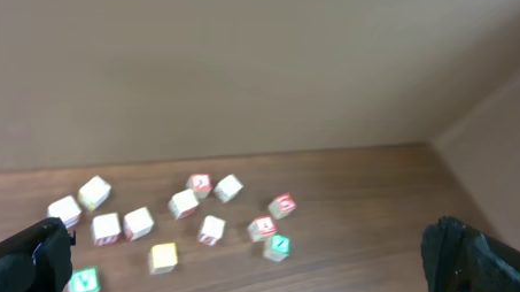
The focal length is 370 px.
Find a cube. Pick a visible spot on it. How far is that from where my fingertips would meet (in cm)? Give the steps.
Where the fingertips would meet: pixel (248, 238), depth ≈ 9.5 cm
Cube: pixel (138, 220), depth ≈ 53.3 cm
Forward = object depth - fingertip depth = 53.3 - 9.5 = 43.8 cm
Right of the fingertips ≈ -16.3 cm
Down from the fingertips ≈ 13.0 cm
Distance = sqrt(forward^2 + right^2 + down^2) = sqrt(43.8^2 + (-16.3)^2 + 13.0^2) = 48.5 cm
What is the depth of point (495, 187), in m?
0.907
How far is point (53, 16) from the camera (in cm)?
37.1
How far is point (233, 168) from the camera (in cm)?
70.4
